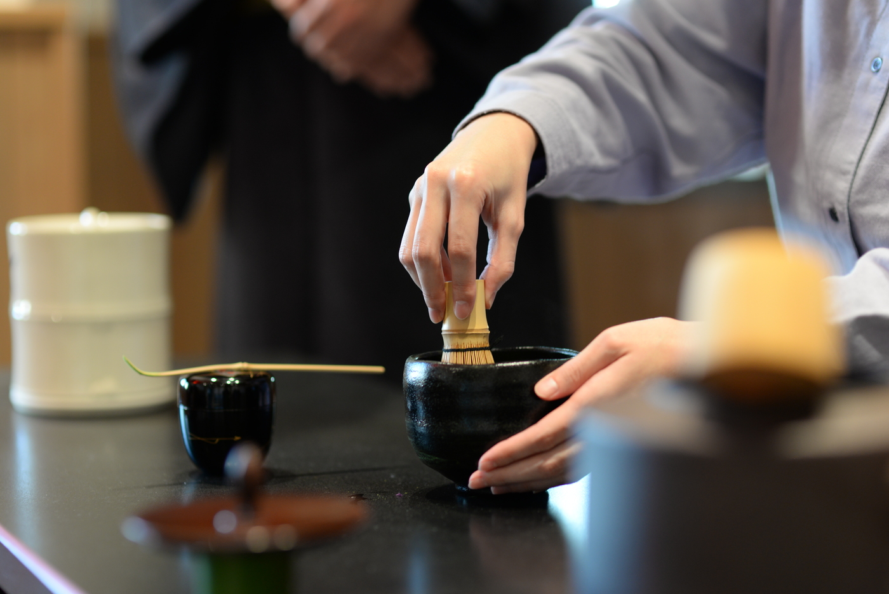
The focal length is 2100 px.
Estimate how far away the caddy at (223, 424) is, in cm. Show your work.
Edge pixels: (220, 370), (220, 475)
Physical size: about 7.3 cm
Size in the image = 475 - 370 = 105 px
Distance = focal length * physical size / size in the image = 2100 * 7.3 / 105 = 146.0 cm
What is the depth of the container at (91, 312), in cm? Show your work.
Edge pixels: (91, 209), (91, 414)
Physical size: about 18.2 cm
Size in the image = 414 - 209 = 205 px
Distance = focal length * physical size / size in the image = 2100 * 18.2 / 205 = 186.4 cm
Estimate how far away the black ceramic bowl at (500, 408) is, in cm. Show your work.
Edge pixels: (405, 400), (562, 400)
Physical size: about 10.4 cm
Size in the image = 562 - 405 = 157 px
Distance = focal length * physical size / size in the image = 2100 * 10.4 / 157 = 139.1 cm
